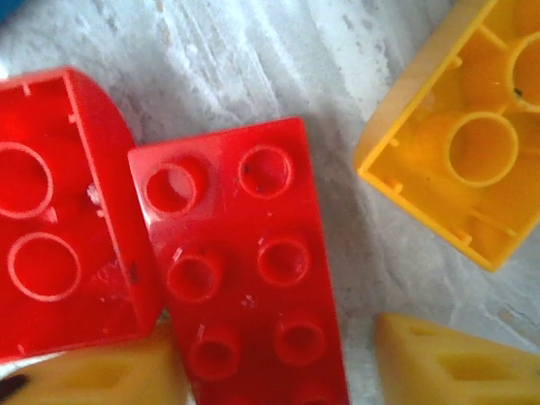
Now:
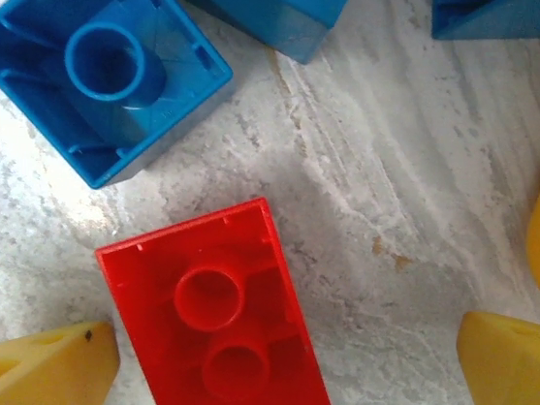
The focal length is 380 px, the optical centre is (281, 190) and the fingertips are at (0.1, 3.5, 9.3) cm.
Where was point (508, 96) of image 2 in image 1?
out of view
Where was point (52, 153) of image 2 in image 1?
out of view
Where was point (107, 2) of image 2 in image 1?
out of view
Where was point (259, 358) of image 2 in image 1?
[74, 253]
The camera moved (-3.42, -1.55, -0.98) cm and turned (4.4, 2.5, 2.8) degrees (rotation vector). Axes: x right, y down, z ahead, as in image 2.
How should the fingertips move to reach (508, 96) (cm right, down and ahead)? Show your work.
Same point in image 1: out of view, so can't triangulate
Depth by eye ≈ 9.2 cm
Right of the camera = (x - centre x) · depth / focal length = (508 - 281) · 9.2 / 380 = 5.5 cm
Down from the camera = (y - centre y) · depth / focal length = (96 - 190) · 9.2 / 380 = -2.3 cm
Offset = (right, down, depth) - fingertips = (5.5, -2.3, 9.2) - (0.1, 3.5, 9.3) = (5.4, -5.8, -0.1) cm
Between the fingers? no
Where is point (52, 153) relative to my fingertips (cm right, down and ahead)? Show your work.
Same point in image 1: out of view, so can't triangulate
Depth by eye ≈ 8.6 cm
Right of the camera = (x - centre x) · depth / focal length = (52 - 281) · 8.6 / 380 = -5.2 cm
Down from the camera = (y - centre y) · depth / focal length = (153 - 190) · 8.6 / 380 = -0.8 cm
Offset = (right, down, depth) - fingertips = (-5.2, -0.8, 8.6) - (0.1, 3.5, 9.3) = (-5.3, -4.3, -0.7) cm
Between the fingers? no
